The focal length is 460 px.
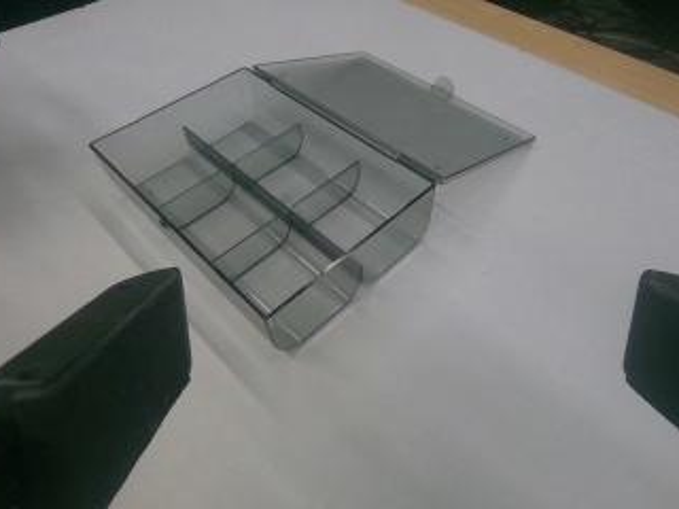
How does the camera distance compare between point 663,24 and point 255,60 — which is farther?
point 663,24

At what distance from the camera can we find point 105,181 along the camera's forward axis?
0.340 meters

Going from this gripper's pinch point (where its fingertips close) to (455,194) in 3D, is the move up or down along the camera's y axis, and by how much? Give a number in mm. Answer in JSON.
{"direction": "up", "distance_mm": 48}

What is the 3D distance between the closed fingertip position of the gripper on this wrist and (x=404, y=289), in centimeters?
16.0

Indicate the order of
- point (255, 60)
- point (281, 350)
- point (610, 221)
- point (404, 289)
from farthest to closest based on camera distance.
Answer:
point (255, 60) → point (610, 221) → point (404, 289) → point (281, 350)

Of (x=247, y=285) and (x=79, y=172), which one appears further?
(x=79, y=172)

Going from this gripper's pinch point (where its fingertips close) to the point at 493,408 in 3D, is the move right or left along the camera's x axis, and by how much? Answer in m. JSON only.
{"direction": "right", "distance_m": 0.063}

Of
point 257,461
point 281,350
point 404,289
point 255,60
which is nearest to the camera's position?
point 257,461

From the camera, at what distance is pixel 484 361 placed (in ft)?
0.785

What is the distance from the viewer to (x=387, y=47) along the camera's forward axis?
0.436 metres

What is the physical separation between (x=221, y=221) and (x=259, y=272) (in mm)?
52

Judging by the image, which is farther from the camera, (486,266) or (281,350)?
(486,266)

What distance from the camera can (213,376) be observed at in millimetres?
243

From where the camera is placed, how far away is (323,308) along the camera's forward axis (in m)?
0.244

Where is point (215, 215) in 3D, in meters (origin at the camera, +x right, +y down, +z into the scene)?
(-0.083, -0.026, 0.311)

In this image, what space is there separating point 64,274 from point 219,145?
14.1 cm

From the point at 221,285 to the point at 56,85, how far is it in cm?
31.4

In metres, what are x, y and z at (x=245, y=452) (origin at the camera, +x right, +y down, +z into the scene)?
(-0.044, 0.093, 0.218)

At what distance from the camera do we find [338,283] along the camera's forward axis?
23.9 centimetres

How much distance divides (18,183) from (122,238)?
110 millimetres

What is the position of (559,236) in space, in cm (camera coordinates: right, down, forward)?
(14.0, -1.1, 28.8)

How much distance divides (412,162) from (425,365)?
0.116 metres

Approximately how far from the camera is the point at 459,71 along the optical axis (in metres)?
0.405

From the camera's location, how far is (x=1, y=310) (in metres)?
0.274

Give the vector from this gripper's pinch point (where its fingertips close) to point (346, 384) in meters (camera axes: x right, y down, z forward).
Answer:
(-0.008, 0.060, 0.123)

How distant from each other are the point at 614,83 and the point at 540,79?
86mm

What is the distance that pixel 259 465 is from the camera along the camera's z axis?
0.702 ft
